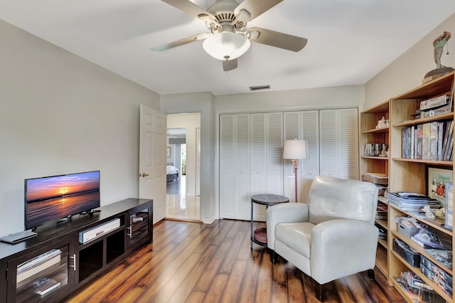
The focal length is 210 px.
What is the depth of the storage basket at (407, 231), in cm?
181.8
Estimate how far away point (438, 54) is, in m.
1.619
